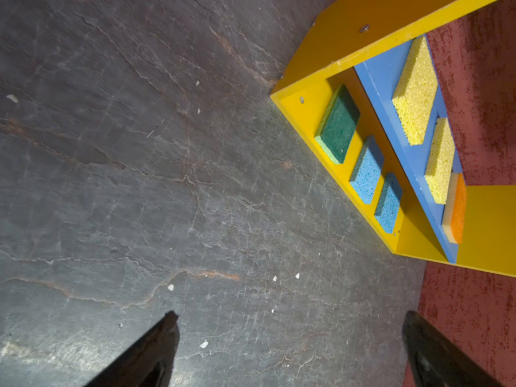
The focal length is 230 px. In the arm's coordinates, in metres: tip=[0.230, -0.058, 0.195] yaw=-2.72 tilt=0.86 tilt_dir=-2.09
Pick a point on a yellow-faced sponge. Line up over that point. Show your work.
Yellow-faced sponge: at (441, 150)
Spot straight below the gripper: (160, 249)
Offset right in the picture ~ 0.371 m
Offset up in the picture ~ 0.118 m
Picture right, in the arm's axes = (cos(yaw), sin(yaw)) = (cos(-2.72), sin(-2.72)) = (-0.912, -0.409)
Picture up, in the arm's axes = (-sin(yaw), cos(yaw)) = (0.409, -0.912)
Move = offset right * picture right + offset up * picture up = 0.371 * (-0.912, -0.409) + 0.118 * (0.409, -0.912) = (-0.290, -0.259) m
Target = tip + move = (0.230, -0.058) + (-0.290, -0.259) = (-0.060, -0.317) m
Distance to move = sqrt((-0.290)**2 + (-0.259)**2) = 0.389 m
Lined up before the move (within 0.02 m)? 0.389 >= 0.02, so no
